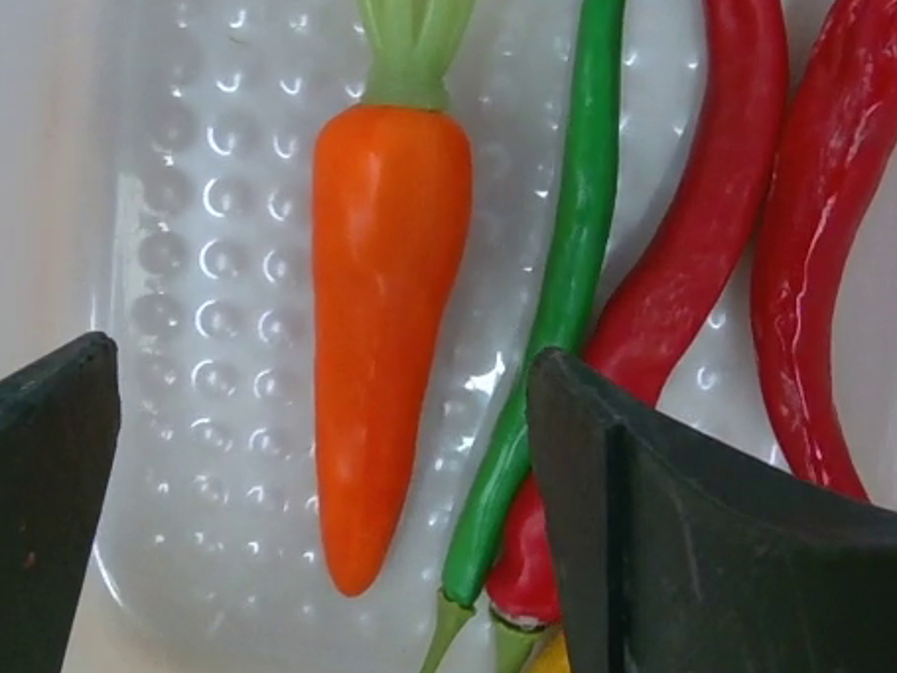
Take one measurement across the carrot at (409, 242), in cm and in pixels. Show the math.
True size ≈ 3.8 cm
Endpoints: (312, 236), (464, 246)
Apparent size = sqrt((464 - 312)^2 + (246 - 236)^2) = 152 px
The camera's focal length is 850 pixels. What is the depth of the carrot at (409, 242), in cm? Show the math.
Depth = focal length * true size / apparent size = 850 * 3.8 / 152 = 21.2 cm
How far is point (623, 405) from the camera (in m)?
0.106
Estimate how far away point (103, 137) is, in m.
0.246
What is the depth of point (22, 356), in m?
0.258
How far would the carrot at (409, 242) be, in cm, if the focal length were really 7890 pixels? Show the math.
Depth = focal length * true size / apparent size = 7890 * 3.8 / 152 = 197.2 cm
